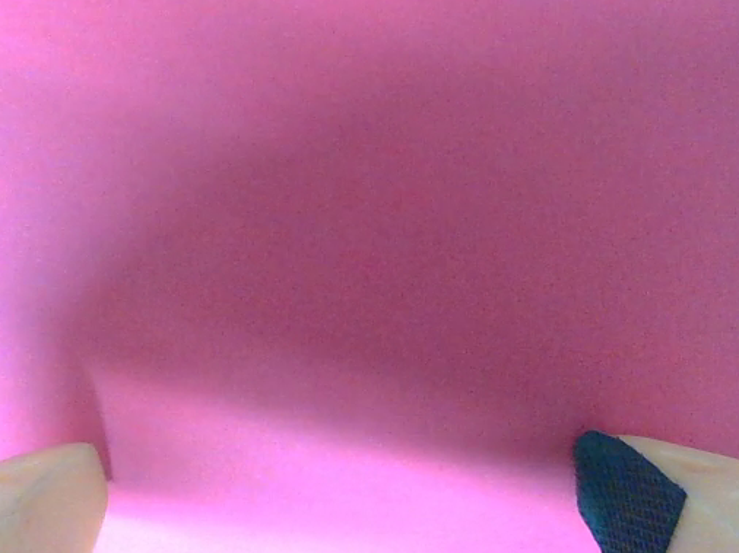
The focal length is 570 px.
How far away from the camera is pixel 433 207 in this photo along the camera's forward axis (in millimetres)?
81

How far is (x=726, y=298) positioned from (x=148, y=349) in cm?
8.8

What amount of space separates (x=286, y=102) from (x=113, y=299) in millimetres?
40

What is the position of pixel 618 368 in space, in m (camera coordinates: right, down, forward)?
(0.038, 0.014, 0.090)

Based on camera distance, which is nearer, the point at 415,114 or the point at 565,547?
the point at 415,114

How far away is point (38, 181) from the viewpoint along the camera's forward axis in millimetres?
80

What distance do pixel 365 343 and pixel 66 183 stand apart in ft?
0.17

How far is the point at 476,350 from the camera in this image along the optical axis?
89mm

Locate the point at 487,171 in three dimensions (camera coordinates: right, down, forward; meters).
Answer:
(0.016, -0.015, 0.079)

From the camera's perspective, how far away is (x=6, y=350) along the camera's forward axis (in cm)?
8.9

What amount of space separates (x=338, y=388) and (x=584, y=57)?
0.196 feet

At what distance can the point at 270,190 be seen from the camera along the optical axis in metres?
0.08

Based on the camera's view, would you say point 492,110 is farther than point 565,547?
No

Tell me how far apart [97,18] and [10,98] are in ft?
0.06

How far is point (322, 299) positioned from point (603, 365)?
4.4cm

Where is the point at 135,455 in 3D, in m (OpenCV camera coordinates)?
(-0.040, 0.030, 0.096)

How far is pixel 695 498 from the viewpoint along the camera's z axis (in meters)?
0.07

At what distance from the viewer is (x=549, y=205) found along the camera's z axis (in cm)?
8.1

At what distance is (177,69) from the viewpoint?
75 mm

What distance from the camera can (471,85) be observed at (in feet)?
0.25
